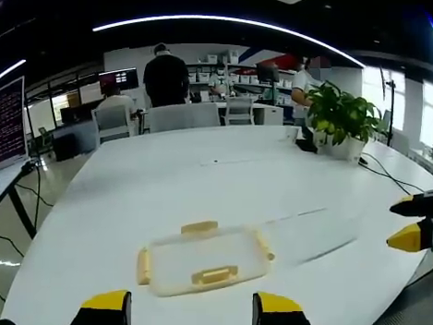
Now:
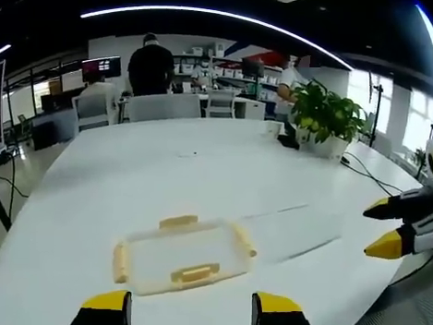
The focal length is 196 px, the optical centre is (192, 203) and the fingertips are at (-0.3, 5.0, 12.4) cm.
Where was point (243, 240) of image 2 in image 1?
[261, 244]
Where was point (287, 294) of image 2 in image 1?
[291, 294]
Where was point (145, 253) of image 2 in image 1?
[168, 257]
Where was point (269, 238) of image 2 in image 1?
[287, 242]
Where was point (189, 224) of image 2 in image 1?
[210, 230]
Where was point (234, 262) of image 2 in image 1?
[253, 265]
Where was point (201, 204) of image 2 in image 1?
[222, 210]
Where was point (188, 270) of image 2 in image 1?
[208, 271]
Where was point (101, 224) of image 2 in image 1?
[125, 231]
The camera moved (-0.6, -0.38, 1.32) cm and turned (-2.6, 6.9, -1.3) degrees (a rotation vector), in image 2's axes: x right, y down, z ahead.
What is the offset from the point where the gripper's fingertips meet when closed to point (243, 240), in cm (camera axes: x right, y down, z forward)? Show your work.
Match in image 1: (261, 244)
Lens distortion: small
Corrected for the turn = (261, 244) rotated by (2.6, -6.9, 1.3) degrees = (234, 235)
Shift in x = 234 - 243 = -9 px, too small to triangulate
Depth by eye ~ 29.5 cm
Right of the camera ~ 8.0 cm
Down from the camera ~ 5.8 cm
From the fingertips = (right, down, depth) - fingertips = (8.0, 5.8, 29.5) - (-0.3, 5.0, 12.4) = (8.3, 0.8, 17.1) cm
Is that point where the fingertips would close? no
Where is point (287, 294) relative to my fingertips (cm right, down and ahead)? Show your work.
Match in image 1: (291, 294)
Lens distortion: too large to triangulate
Depth by eye ~ 21.9 cm
Right of the camera ~ 12.8 cm
Down from the camera ~ 12.1 cm
From the fingertips = (right, down, depth) - fingertips = (12.8, 12.1, 21.9) - (-0.3, 5.0, 12.4) = (13.1, 7.1, 9.5) cm
Is that point where the fingertips would close? no
